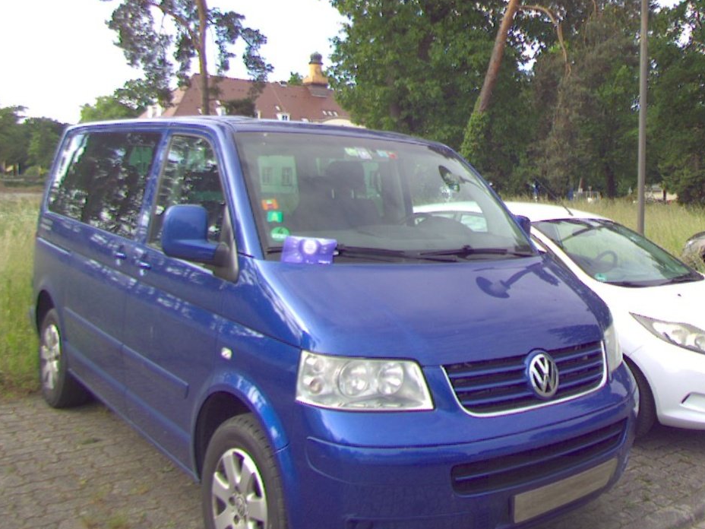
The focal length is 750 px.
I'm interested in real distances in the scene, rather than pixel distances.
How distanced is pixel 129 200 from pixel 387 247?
1.79m

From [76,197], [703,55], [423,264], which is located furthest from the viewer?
[703,55]

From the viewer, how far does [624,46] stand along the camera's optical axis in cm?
3013

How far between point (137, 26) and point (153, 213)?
1866 inches

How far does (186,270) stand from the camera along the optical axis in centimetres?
367

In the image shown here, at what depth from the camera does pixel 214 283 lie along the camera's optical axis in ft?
11.2

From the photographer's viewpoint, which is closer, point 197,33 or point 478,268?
point 478,268

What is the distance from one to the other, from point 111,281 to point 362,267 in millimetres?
1887

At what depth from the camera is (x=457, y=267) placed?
130 inches

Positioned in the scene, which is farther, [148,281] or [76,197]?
[76,197]

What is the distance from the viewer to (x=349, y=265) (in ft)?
10.2

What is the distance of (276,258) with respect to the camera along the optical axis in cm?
316

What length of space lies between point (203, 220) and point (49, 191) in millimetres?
3199

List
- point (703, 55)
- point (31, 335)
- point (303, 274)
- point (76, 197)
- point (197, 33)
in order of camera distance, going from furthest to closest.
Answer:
1. point (197, 33)
2. point (703, 55)
3. point (31, 335)
4. point (76, 197)
5. point (303, 274)

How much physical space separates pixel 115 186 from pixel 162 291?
3.63ft

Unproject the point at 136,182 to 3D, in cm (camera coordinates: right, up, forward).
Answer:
(-121, 46, 452)

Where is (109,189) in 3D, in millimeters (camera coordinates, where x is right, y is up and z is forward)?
(-1415, 442, 4746)

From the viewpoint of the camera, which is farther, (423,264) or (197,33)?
(197,33)

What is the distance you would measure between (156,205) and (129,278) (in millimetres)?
410

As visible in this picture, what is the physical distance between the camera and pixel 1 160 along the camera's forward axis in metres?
14.4

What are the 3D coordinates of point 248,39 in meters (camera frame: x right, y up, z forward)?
(-6.29, 13.33, 47.10)

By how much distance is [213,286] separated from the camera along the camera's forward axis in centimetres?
344

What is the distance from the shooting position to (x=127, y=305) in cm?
422
